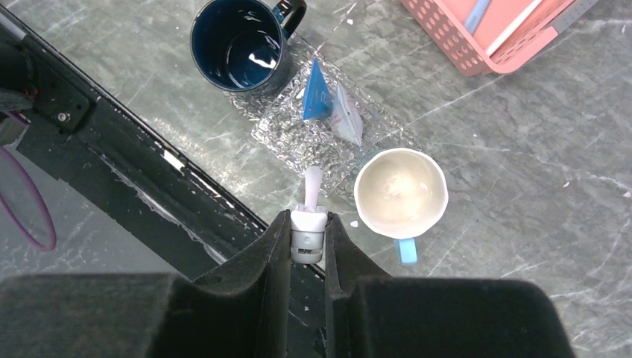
Seen from the camera, the spot at pixel 367,334 lies at a depth of 0.031m.
The straight-line distance between the spot at pixel 243,134 and the spot at pixel 229,158 is 0.035m.
In terms of distance to the camera, between the spot at pixel 243,134 and the spot at pixel 435,194 the larger belongs to the spot at pixel 243,134.
The spot at pixel 510,293 and the spot at pixel 262,271 differ in depth, and the closer of them is the spot at pixel 510,293.
The camera is separated from the spot at pixel 229,158 by 0.407m.
